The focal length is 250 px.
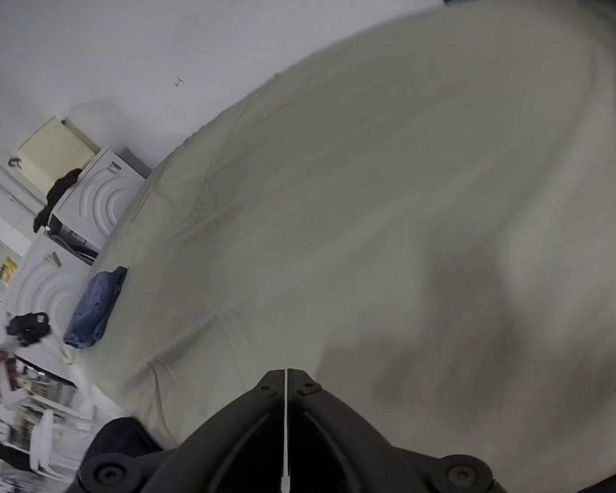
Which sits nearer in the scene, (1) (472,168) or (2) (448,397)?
(2) (448,397)

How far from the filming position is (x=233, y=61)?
89.3cm

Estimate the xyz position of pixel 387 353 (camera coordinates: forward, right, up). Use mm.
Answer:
(126, 45, -58)

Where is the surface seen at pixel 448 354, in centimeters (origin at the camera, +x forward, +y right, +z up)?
(10.9, 7.3, -5.3)

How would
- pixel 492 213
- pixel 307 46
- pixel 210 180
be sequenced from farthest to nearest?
1. pixel 307 46
2. pixel 210 180
3. pixel 492 213

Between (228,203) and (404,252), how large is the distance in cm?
25.0

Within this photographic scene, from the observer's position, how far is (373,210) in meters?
0.19

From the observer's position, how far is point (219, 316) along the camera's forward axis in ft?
0.70

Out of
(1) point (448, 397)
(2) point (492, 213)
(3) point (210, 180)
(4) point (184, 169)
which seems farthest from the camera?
(4) point (184, 169)

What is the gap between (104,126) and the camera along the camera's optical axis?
111.8cm

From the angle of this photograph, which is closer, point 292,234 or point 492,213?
point 492,213

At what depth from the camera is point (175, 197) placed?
1.718 feet

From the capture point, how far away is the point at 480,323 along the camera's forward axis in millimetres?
108

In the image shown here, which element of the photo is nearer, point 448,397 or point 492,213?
point 448,397

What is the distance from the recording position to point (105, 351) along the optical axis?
322 mm

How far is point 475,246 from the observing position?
131 mm

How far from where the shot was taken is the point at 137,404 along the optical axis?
0.21m

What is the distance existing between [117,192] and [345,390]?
1531 millimetres

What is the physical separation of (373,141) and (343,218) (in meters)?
0.10

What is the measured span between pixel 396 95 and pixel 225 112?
0.86 metres

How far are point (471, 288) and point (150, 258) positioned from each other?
18.76 inches

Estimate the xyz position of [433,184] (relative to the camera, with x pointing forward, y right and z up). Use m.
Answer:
(0.172, 0.094, 0.047)

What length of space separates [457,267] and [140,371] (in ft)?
1.11
